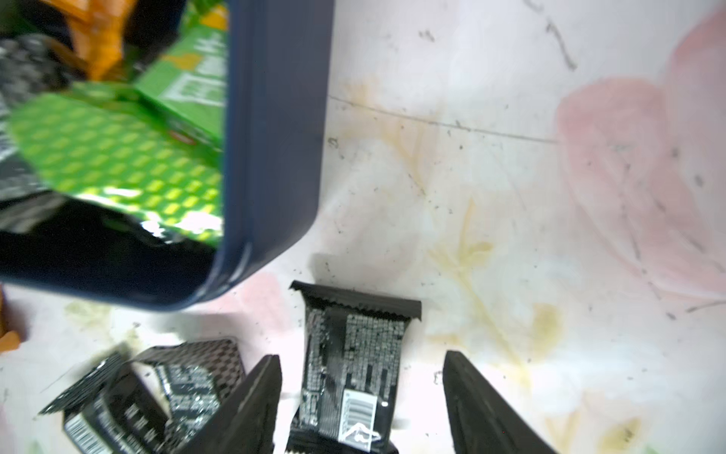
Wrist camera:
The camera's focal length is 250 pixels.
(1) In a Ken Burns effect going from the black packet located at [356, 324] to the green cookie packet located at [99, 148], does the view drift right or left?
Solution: left
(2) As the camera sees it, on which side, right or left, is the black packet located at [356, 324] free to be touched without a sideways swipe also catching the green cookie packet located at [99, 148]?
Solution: right
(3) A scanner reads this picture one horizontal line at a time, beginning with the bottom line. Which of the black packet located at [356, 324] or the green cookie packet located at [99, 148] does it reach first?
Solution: the black packet
